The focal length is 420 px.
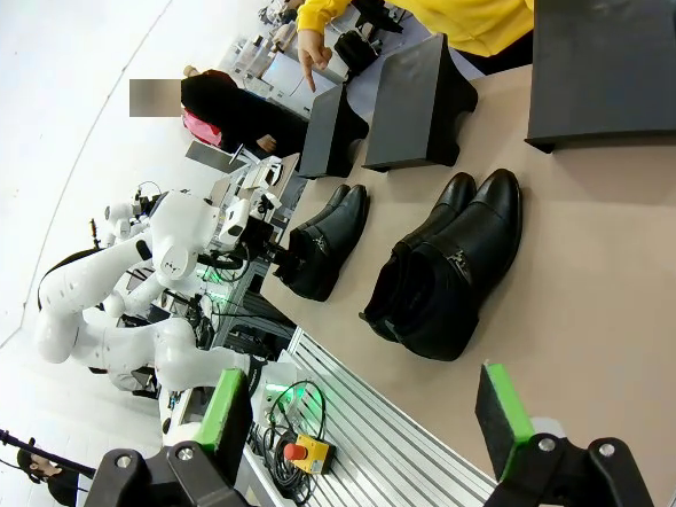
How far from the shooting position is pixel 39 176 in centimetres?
418.3

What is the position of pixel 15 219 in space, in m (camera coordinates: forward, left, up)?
(4.191, 4.135, 0.452)

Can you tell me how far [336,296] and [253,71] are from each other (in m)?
4.487

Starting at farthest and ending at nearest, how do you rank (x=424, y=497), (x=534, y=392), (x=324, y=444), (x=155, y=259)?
(x=324, y=444)
(x=155, y=259)
(x=424, y=497)
(x=534, y=392)

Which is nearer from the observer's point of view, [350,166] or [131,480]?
[131,480]

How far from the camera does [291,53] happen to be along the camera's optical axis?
3.721 m

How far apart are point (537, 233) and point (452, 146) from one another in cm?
26.5

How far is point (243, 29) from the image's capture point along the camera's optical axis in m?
4.491

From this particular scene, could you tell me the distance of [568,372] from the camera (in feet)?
1.211

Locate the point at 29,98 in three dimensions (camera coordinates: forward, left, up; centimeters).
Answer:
(380.0, 374.5, 188.8)

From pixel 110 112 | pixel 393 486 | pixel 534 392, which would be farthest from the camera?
pixel 110 112

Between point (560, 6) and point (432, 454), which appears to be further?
point (432, 454)

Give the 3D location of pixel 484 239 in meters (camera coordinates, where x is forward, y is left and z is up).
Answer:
(0.489, -0.179, 0.018)

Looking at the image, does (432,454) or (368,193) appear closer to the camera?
(432,454)

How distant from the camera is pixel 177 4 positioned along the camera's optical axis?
13.421ft

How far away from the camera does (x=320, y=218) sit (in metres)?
0.909

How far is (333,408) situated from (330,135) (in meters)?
0.669

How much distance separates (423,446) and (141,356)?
73.7cm

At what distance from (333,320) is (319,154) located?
47.3cm

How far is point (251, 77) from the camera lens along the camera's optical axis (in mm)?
4677

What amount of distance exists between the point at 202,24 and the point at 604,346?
522.7cm

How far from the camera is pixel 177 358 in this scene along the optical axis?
93.5 cm

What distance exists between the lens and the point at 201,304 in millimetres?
2280
